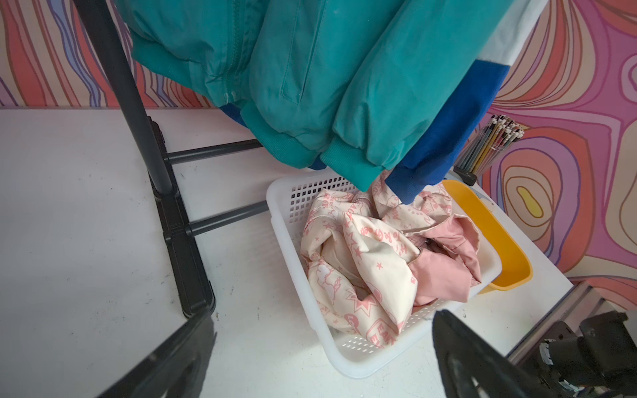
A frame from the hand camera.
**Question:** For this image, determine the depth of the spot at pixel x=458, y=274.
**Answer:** approximately 27 cm

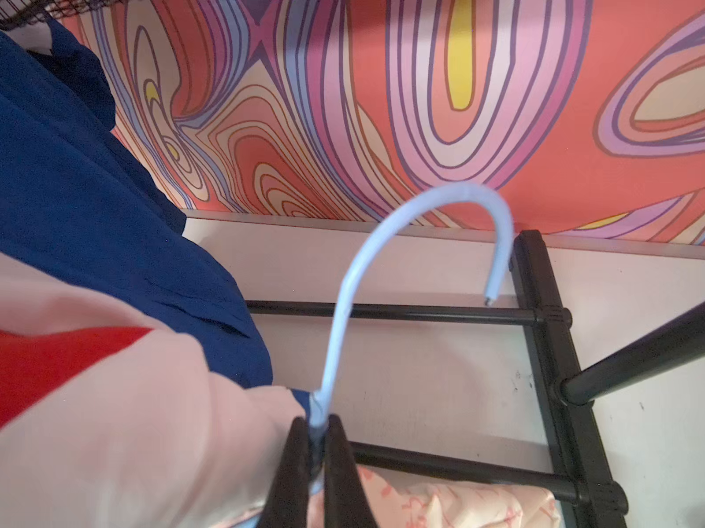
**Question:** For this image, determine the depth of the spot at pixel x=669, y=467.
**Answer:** approximately 31 cm

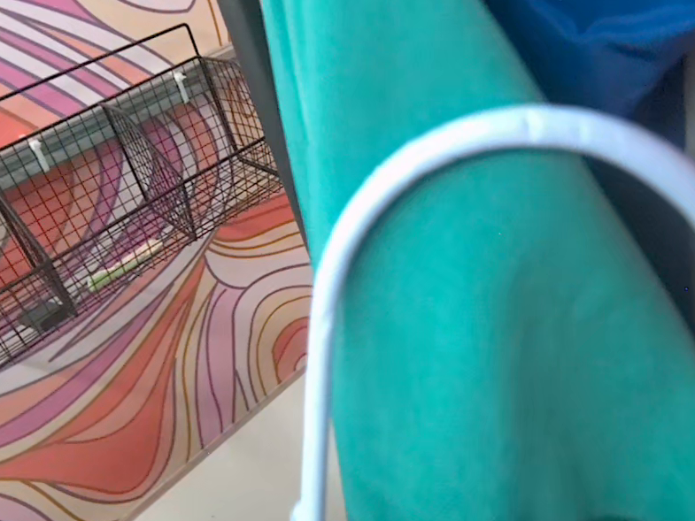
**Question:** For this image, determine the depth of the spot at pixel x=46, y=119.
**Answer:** approximately 59 cm

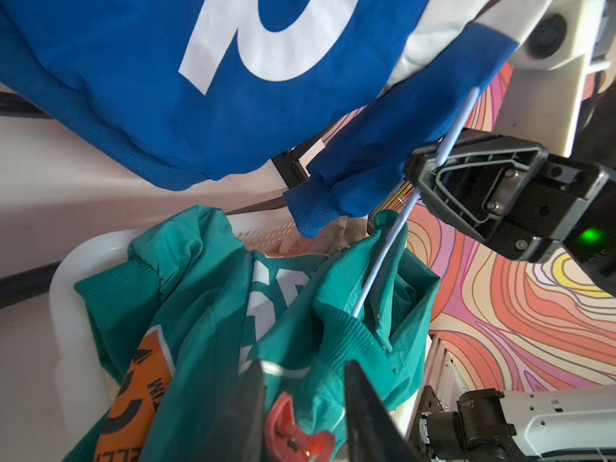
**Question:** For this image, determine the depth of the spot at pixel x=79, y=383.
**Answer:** approximately 12 cm

